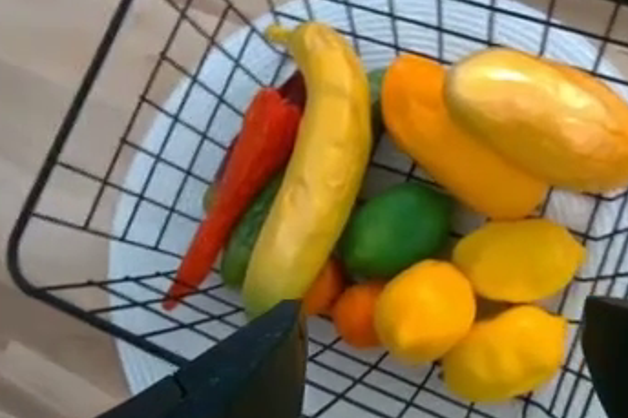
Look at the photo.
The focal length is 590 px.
[request] Would you say the produce at x=530, y=103 is left or right of the gripper? Return JSON.
[reply] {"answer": "right"}
[request] From the wrist camera view, is the red chili at x=261, y=148 on the gripper's left side? Return JSON.
[reply] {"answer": true}
[request] how far forward along the gripper's axis is the red chili at x=261, y=148 relative to the finger tips
[cm] Return JSON.
[reply] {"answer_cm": 23.3}
